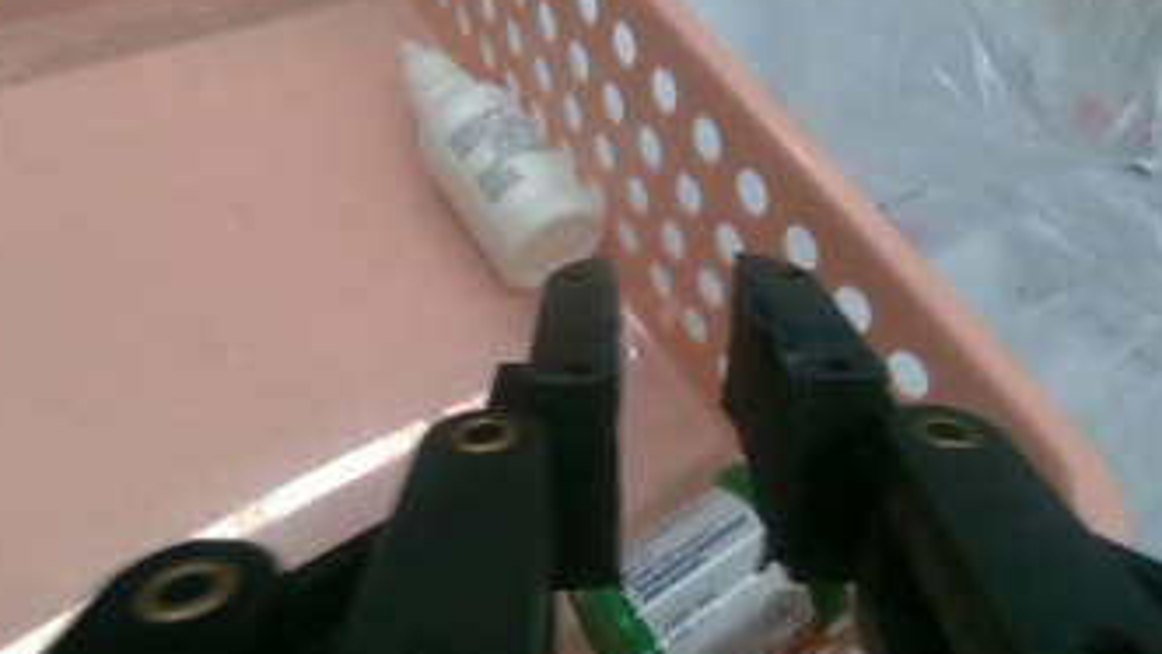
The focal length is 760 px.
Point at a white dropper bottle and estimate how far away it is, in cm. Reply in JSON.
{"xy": [495, 162], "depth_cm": 18.8}
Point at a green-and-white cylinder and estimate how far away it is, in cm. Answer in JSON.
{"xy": [698, 599], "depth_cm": 13.8}
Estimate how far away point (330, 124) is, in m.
0.225
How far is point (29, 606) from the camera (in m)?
0.154
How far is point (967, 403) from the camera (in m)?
0.122
